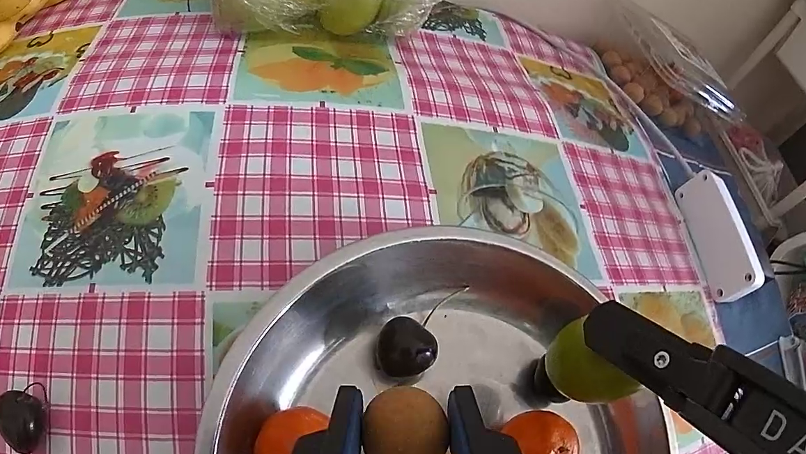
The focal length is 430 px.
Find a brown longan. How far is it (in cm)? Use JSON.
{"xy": [405, 433], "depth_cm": 11.0}
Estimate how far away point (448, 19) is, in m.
0.349
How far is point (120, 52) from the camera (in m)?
0.231
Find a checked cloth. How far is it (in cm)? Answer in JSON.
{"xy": [292, 160], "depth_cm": 23.1}
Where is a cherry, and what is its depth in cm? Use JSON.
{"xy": [405, 346], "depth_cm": 18.8}
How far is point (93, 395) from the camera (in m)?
0.152
